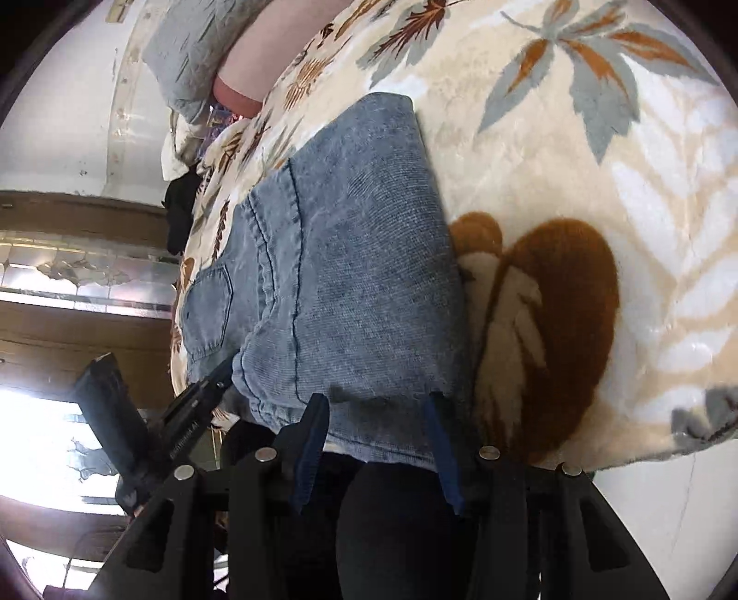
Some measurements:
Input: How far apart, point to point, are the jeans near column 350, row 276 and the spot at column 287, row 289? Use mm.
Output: 56 mm
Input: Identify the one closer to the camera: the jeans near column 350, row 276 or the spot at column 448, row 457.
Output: the spot at column 448, row 457
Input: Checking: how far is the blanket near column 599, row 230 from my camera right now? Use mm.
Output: 71 mm
